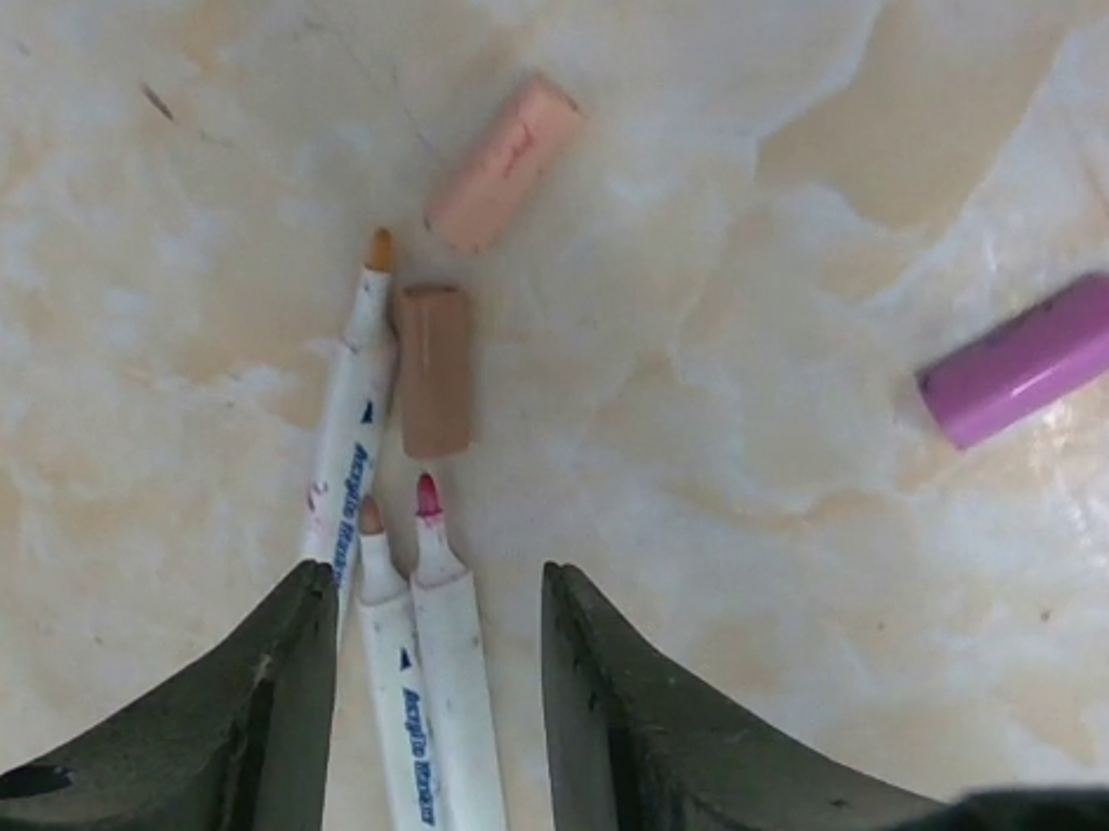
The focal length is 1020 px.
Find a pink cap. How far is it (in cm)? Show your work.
Pixel: (1077, 333)
Opposite edges: (1013, 319), (1059, 396)
Apparent size = √((1059 - 1013)² + (396 - 319)²) = 90 px
Real size ≈ 1.3 cm
Distance = focal length · real size / apparent size = 1020 · 1.3 / 90 = 14.7 cm
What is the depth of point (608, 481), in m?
0.186
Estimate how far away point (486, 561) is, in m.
0.201
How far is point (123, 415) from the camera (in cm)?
22.5
